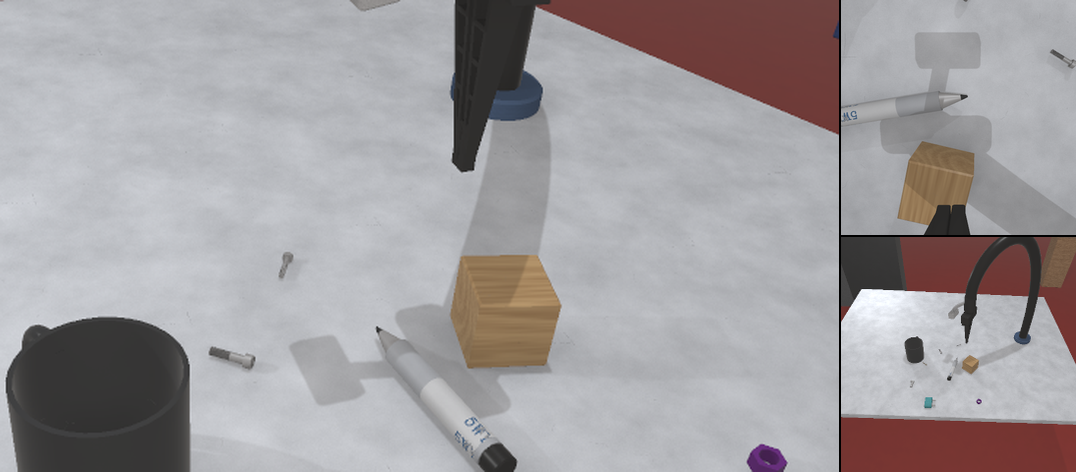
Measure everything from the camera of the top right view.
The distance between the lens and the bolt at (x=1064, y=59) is 22.5 cm.
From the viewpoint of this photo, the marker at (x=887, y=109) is 23.3 cm away.
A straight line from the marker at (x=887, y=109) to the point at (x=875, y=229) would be 14.4 cm long.
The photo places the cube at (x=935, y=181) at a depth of 20.6 cm.
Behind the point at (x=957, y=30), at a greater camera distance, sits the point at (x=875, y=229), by 5.0 cm.
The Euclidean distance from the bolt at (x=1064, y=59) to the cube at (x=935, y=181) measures 15.9 cm.
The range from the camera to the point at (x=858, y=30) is 23.9 cm.
